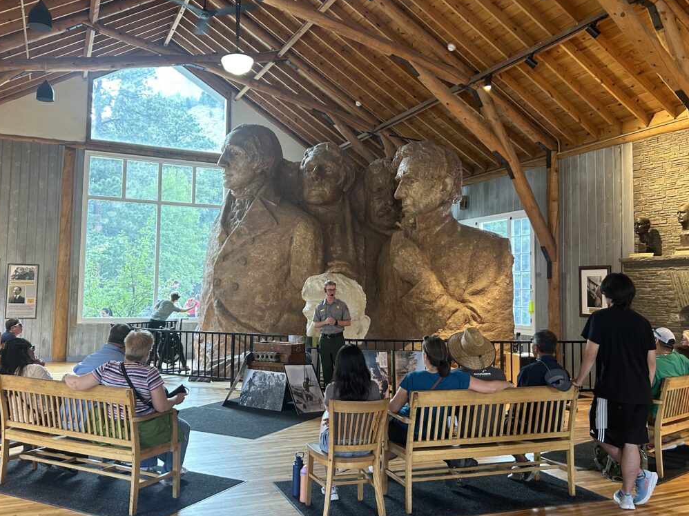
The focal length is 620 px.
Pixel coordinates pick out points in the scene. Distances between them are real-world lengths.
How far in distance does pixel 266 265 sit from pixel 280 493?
19.4 feet

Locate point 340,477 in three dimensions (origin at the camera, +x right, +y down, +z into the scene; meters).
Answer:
(-0.03, 1.34, 3.79)

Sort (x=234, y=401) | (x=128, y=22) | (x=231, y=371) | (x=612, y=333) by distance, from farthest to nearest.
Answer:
(x=128, y=22) → (x=231, y=371) → (x=234, y=401) → (x=612, y=333)

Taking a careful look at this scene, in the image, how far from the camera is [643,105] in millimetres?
9512

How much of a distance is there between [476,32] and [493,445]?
23.2 feet

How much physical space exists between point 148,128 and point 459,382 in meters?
12.2

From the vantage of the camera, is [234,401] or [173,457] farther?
[234,401]

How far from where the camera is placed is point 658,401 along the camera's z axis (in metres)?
4.73

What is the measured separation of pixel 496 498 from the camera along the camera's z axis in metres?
4.08

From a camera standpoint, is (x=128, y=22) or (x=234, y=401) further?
(x=128, y=22)

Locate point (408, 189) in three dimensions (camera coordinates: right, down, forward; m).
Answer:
(0.98, -1.06, 9.51)

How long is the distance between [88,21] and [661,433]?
10.6m

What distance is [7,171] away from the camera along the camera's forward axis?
1286cm

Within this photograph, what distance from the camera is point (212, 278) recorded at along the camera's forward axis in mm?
9966

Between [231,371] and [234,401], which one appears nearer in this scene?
[234,401]

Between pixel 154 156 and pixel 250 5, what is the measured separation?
5599mm

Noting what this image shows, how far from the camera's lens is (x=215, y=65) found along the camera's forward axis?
12518 mm

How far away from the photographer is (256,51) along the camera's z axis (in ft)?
42.4

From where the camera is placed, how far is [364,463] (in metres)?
3.67

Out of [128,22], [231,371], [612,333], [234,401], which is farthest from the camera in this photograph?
[128,22]

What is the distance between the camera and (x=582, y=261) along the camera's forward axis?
10652mm

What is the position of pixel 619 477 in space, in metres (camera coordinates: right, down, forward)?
(2.01, 1.61, 4.56)

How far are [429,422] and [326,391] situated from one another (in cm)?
67
